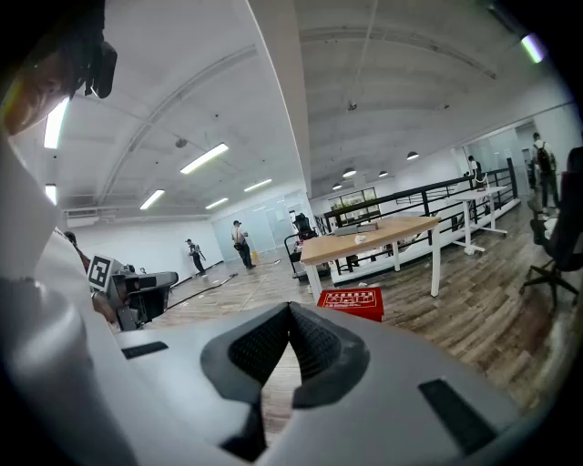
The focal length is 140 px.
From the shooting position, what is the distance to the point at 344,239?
114.9 cm

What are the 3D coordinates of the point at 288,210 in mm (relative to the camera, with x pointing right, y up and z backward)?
(-77, 1115, -5936)

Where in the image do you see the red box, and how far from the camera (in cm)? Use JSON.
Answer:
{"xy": [352, 302], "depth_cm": 65.9}

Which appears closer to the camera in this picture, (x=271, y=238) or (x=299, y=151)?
(x=299, y=151)

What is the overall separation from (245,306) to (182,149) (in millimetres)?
3919

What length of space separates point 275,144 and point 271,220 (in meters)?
3.123

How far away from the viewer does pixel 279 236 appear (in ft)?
19.597

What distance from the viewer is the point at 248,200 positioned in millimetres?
6042

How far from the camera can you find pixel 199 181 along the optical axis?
4.453 m

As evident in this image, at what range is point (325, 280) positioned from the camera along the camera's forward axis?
6.763 ft

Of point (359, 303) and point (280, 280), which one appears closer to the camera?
point (359, 303)

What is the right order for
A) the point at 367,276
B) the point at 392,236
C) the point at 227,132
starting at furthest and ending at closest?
1. the point at 227,132
2. the point at 367,276
3. the point at 392,236

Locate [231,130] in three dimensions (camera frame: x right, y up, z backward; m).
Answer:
(-1.420, 2.582, -2.718)

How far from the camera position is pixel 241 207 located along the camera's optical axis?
19.971ft

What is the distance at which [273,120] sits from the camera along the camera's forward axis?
2788mm

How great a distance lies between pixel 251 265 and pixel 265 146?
3851 millimetres

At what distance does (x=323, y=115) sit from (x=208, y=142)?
310.9cm

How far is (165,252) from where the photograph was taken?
419.0 centimetres
